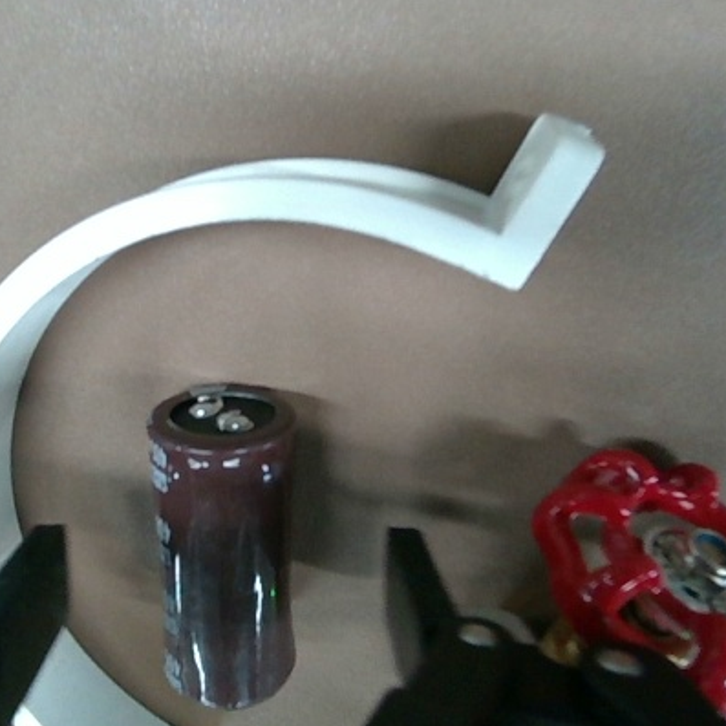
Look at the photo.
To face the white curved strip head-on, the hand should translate forty-seven millimetres to the right and seventy-eight millimetres up.
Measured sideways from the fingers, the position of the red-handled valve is eighty millimetres to the right.
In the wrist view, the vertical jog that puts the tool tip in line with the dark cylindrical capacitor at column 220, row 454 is thirty-eight millimetres up.
